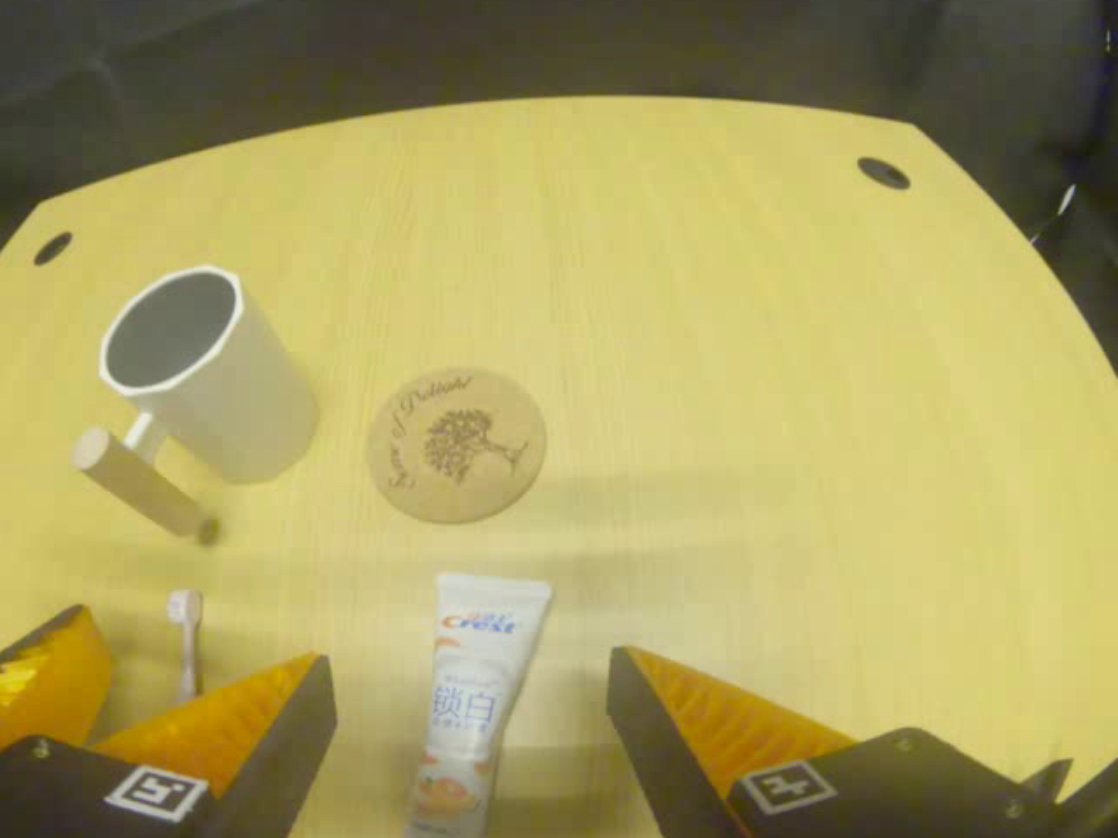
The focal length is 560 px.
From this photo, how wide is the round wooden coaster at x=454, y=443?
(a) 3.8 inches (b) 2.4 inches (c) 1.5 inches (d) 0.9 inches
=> a
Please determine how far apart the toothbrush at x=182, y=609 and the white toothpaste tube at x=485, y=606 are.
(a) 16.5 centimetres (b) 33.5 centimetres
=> a
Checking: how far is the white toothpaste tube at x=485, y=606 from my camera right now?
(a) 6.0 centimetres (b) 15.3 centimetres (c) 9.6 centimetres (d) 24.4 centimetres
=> d
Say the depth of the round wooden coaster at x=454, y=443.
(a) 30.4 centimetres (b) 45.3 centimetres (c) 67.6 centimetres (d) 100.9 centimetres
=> a
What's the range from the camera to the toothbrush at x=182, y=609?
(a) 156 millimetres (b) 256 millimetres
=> b
